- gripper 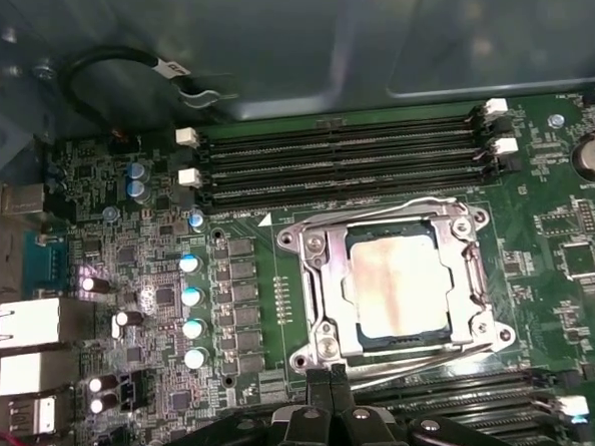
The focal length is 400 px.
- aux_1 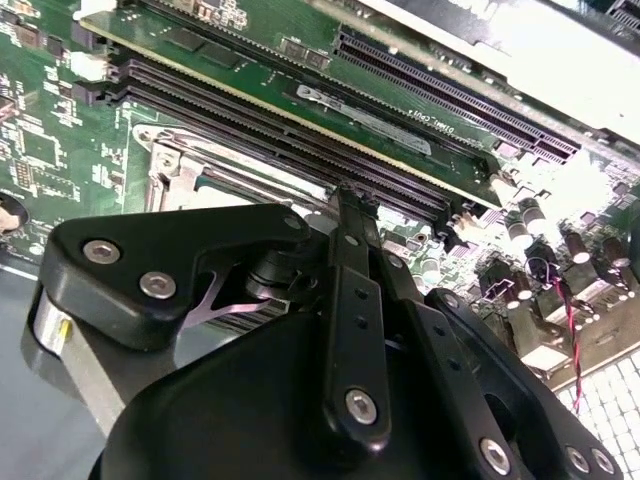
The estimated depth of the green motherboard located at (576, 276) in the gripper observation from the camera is 18.6 cm.
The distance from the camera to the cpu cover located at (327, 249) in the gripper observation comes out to 18.2 cm.
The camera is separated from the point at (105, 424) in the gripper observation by 16.7 cm.
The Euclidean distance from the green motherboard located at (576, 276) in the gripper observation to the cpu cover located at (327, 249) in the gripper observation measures 12.1 cm.
